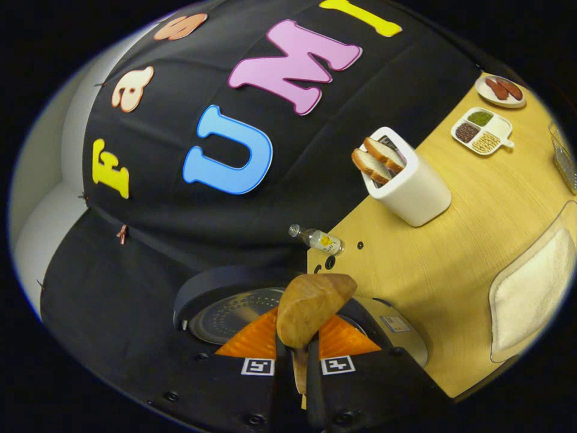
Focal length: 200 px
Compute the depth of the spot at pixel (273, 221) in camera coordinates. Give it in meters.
Looks like 0.720 meters.
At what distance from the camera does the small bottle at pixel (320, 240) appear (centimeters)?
Looks like 54.1 centimeters.
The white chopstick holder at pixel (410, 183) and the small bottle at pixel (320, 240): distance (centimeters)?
Just about 32.8 centimeters.
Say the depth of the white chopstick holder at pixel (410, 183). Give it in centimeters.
26.4 centimeters or so.
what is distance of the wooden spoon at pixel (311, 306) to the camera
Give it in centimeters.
9.5 centimeters from the camera.
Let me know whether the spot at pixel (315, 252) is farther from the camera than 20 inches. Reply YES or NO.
YES.
